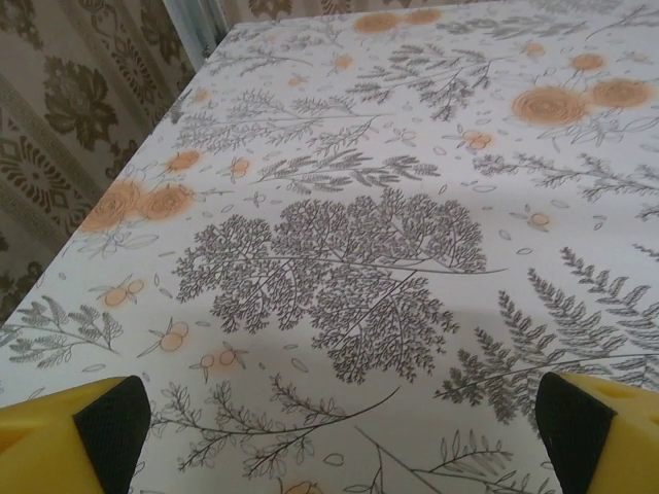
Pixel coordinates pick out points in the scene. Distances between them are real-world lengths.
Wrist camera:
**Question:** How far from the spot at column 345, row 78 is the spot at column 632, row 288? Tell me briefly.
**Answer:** About 23.1 centimetres, straight-line.

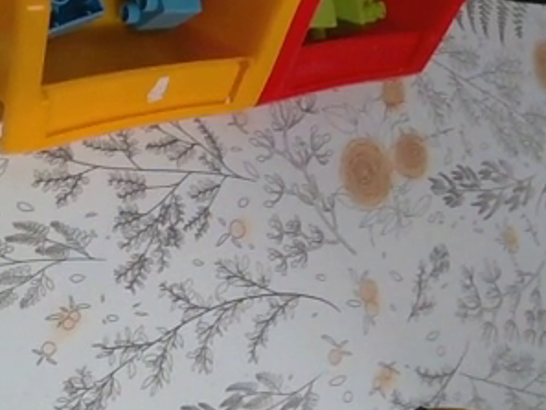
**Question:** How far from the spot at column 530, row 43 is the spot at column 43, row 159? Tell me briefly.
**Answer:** About 38.2 centimetres, straight-line.

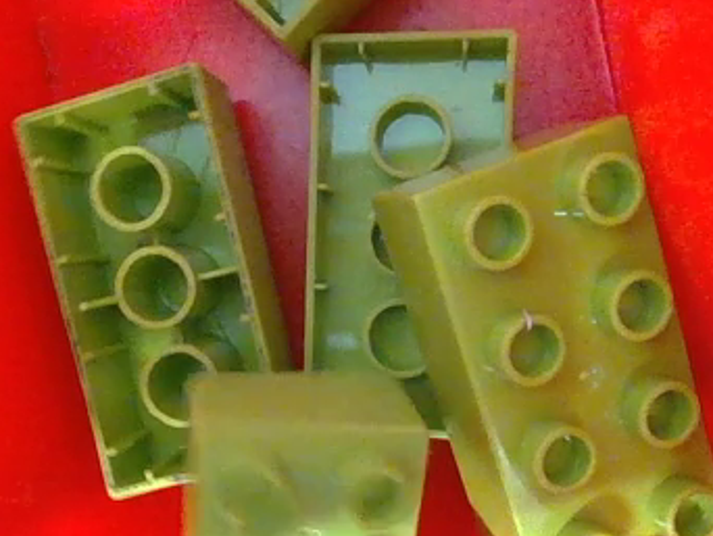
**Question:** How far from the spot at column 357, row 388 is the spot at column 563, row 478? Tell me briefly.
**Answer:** About 3.1 centimetres, straight-line.

